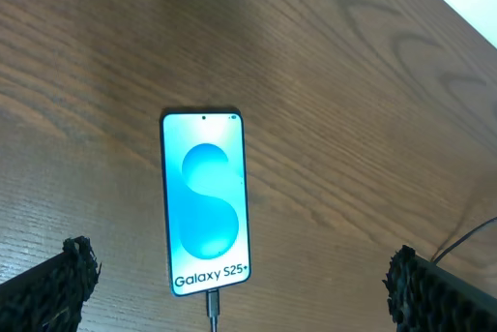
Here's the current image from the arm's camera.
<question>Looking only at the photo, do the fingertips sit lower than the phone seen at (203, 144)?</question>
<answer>Yes.</answer>
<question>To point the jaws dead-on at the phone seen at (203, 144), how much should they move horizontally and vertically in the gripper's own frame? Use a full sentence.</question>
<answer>Aligning the claw with the phone seen at (203, 144) in the gripper's frame takes 0.033 m left and 0.038 m down.</answer>
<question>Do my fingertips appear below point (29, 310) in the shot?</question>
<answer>No.</answer>
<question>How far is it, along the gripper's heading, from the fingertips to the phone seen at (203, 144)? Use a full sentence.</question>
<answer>Measured along the approach axis, the fingertips are short of the phone seen at (203, 144) by 0.181 m.</answer>
